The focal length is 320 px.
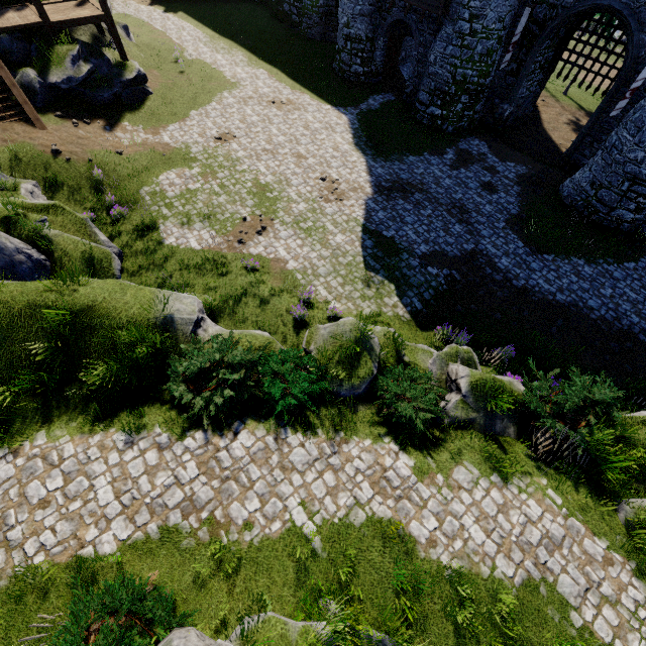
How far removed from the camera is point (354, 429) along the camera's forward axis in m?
8.18

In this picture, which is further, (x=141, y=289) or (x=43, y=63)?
(x=43, y=63)

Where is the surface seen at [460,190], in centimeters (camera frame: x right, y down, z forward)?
(766, -738, 1795)

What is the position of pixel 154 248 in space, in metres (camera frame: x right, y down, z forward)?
(-7.23, -3.19, 13.90)

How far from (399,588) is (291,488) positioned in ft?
9.23

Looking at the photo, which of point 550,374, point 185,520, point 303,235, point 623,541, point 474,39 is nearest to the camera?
point 185,520

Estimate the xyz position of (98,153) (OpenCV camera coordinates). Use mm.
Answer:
(-11212, -8440, 16125)

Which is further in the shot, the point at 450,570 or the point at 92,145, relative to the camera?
the point at 92,145

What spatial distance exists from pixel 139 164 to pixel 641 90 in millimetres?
26065

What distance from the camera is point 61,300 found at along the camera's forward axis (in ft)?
25.5

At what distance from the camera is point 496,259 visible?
49.8 feet

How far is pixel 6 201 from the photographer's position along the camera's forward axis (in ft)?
36.0

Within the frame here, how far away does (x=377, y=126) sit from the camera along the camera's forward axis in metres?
21.0

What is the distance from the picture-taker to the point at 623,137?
49.1ft

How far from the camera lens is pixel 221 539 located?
6559mm

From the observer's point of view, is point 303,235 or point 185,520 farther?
point 303,235

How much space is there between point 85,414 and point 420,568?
794cm

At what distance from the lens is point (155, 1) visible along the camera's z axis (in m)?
31.3

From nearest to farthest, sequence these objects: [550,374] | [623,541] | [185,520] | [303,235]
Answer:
[185,520] → [623,541] → [550,374] → [303,235]

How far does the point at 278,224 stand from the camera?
596 inches

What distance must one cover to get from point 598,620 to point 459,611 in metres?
2.87

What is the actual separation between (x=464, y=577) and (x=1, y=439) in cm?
1020

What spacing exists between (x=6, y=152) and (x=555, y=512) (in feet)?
77.4
